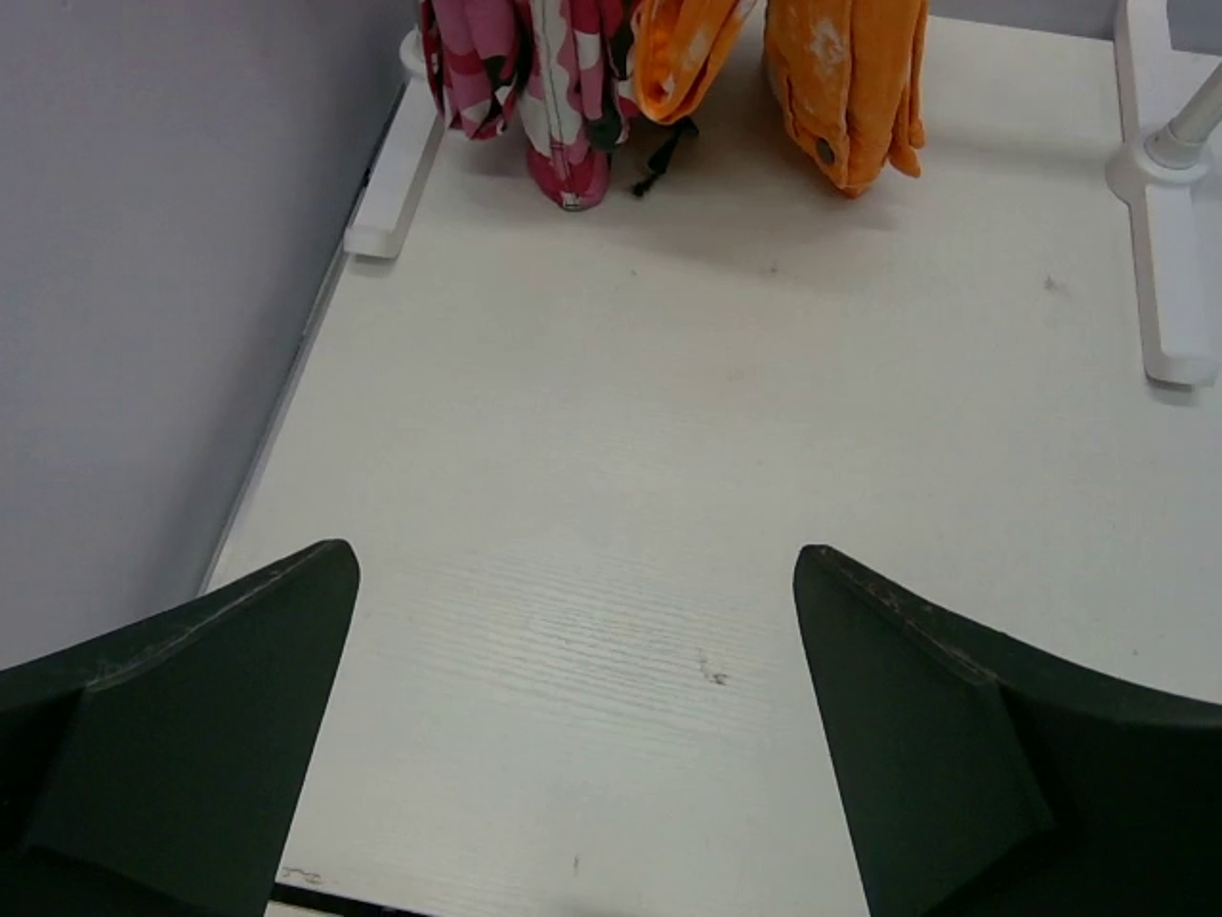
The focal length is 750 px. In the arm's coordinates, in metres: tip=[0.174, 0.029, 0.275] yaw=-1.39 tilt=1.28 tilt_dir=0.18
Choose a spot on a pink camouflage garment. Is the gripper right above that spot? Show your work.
Pink camouflage garment: at (548, 58)
Where the gripper would land: (588, 698)
Gap right in the image ≈ -0.024 m
Gap up in the image ≈ 0.320 m
Image right, in the arm's axes = (cos(yaw), sin(yaw)) = (cos(-1.39), sin(-1.39)) = (0.180, -0.984)
Image up, in the arm's axes = (-sin(yaw), cos(yaw)) = (0.984, 0.180)
Move = gap right × image right + gap up × image up = -0.024 × (0.180, -0.984) + 0.320 × (0.984, 0.180) = (0.311, 0.081) m
New position = tip + move = (0.174, 0.029) + (0.311, 0.081) = (0.485, 0.110) m
Length of the move = √(0.311² + 0.081²) = 0.321 m
Lined up (within 0.02 m)? 0.321 ≥ 0.02, so no
